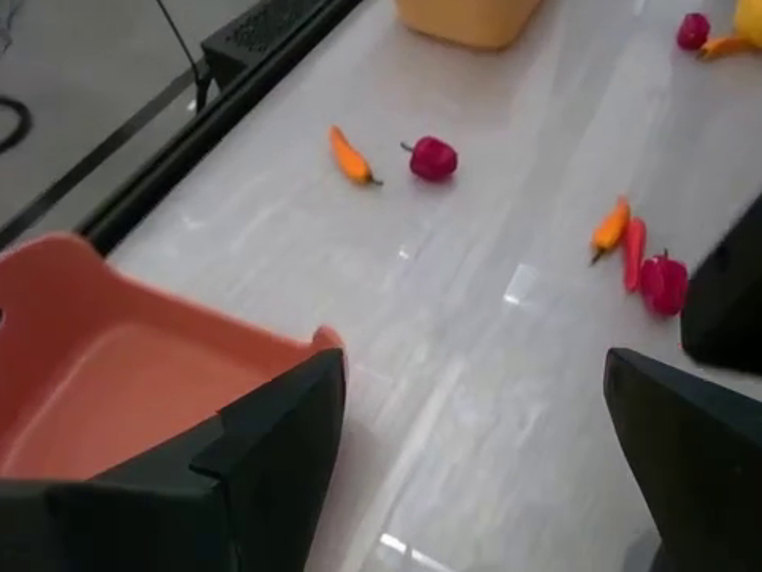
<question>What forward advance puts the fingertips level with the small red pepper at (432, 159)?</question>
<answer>Roughly 12 in ahead of the tips.</answer>
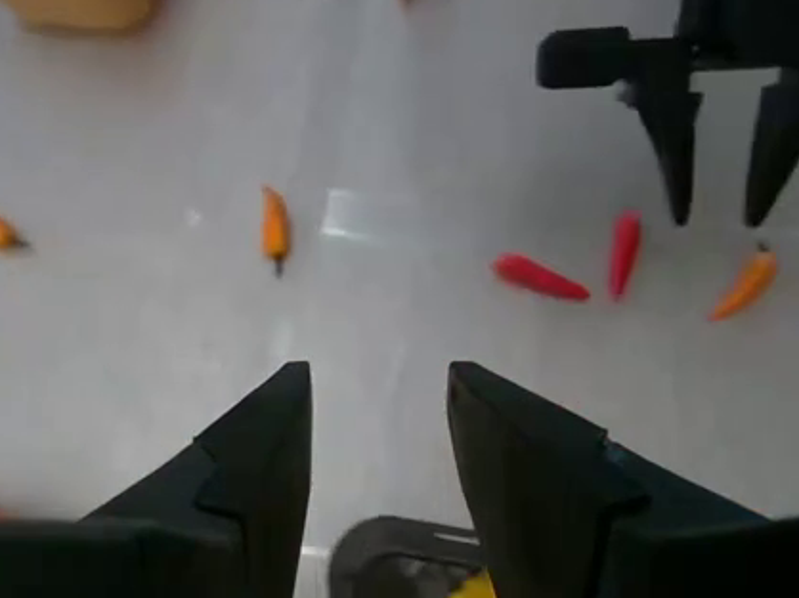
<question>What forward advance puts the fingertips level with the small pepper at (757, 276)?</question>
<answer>Roughly 10 in ahead of the tips.</answer>
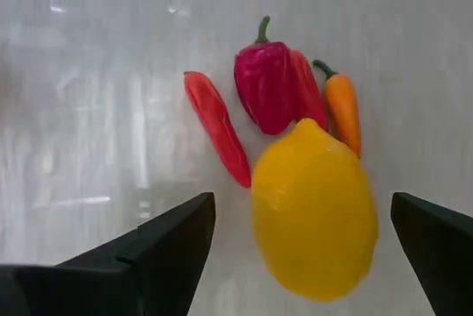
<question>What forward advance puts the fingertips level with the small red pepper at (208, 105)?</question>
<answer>Roughly 1 in ahead of the tips.</answer>
